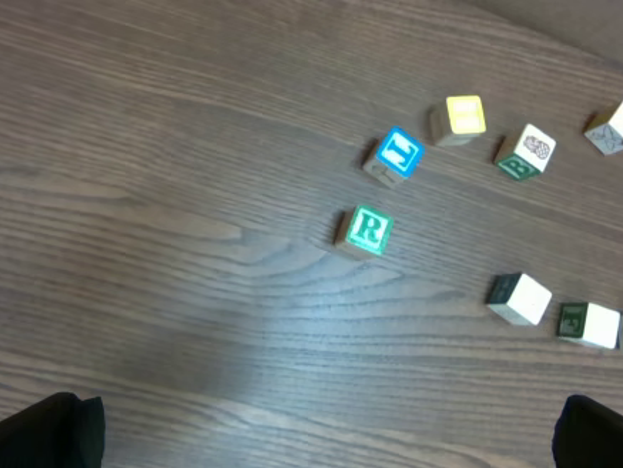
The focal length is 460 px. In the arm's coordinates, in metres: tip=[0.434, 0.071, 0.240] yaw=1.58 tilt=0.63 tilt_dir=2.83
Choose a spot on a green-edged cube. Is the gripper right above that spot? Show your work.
Green-edged cube: at (367, 226)
Spot straight below the gripper: (229, 351)
Gap right in the image ~ 0.093 m
Gap up in the image ~ 0.091 m
Image right, in the arm's axes = (cos(yaw), sin(yaw)) = (cos(1.58), sin(1.58)) = (-0.009, 1.000)
Image up, in the arm's axes = (-sin(yaw), cos(yaw)) = (-1.000, -0.009)
Move = gap right * image right + gap up * image up = 0.093 * (-0.009, 1.000) + 0.091 * (-1.000, -0.009) = (-0.092, 0.092) m
Goal = tip + move = (0.434, 0.071) + (-0.092, 0.092) = (0.342, 0.163) m
Length of the move = sqrt((-0.092)**2 + 0.092**2) = 0.130 m
Lined up (within 0.02 m)? 0.130 >= 0.02, so no
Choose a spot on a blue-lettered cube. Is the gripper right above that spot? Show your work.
Blue-lettered cube: at (391, 163)
Spot straight below the gripper: (229, 351)
Gap right in the image ~ 0.112 m
Gap up in the image ~ 0.139 m
Image right, in the arm's axes = (cos(yaw), sin(yaw)) = (cos(1.58), sin(1.58)) = (-0.009, 1.000)
Image up, in the arm's axes = (-sin(yaw), cos(yaw)) = (-1.000, -0.009)
Move = gap right * image right + gap up * image up = 0.112 * (-0.009, 1.000) + 0.139 * (-1.000, -0.009) = (-0.140, 0.111) m
Goal = tip + move = (0.434, 0.071) + (-0.140, 0.111) = (0.294, 0.182) m
Length of the move = sqrt((-0.140)**2 + 0.111**2) = 0.179 m
Lined up (within 0.02 m)? 0.179 >= 0.02, so no
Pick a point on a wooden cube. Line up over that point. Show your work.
Wooden cube: at (616, 127)
Spot straight below the gripper: (229, 351)
Gap right in the image ~ 0.320 m
Gap up in the image ~ 0.190 m
Image right, in the arm's axes = (cos(yaw), sin(yaw)) = (cos(1.58), sin(1.58)) = (-0.009, 1.000)
Image up, in the arm's axes = (-sin(yaw), cos(yaw)) = (-1.000, -0.009)
Move = gap right * image right + gap up * image up = 0.320 * (-0.009, 1.000) + 0.190 * (-1.000, -0.009) = (-0.193, 0.318) m
Goal = tip + move = (0.434, 0.071) + (-0.193, 0.318) = (0.241, 0.389) m
Length of the move = sqrt((-0.193)**2 + 0.318**2) = 0.372 m
Lined up to begin with (within 0.02 m)? 0.372 >= 0.02, so no
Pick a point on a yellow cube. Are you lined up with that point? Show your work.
Yellow cube: at (458, 114)
Spot straight below the gripper: (229, 351)
Gap right in the image ~ 0.168 m
Gap up in the image ~ 0.183 m
Image right, in the arm's axes = (cos(yaw), sin(yaw)) = (cos(1.58), sin(1.58)) = (-0.009, 1.000)
Image up, in the arm's axes = (-sin(yaw), cos(yaw)) = (-1.000, -0.009)
Move = gap right * image right + gap up * image up = 0.168 * (-0.009, 1.000) + 0.183 * (-1.000, -0.009) = (-0.185, 0.166) m
Goal = tip + move = (0.434, 0.071) + (-0.185, 0.166) = (0.249, 0.237) m
Length of the move = sqrt((-0.185)**2 + 0.166**2) = 0.249 m
Lined up (within 0.02 m)? 0.249 >= 0.02, so no
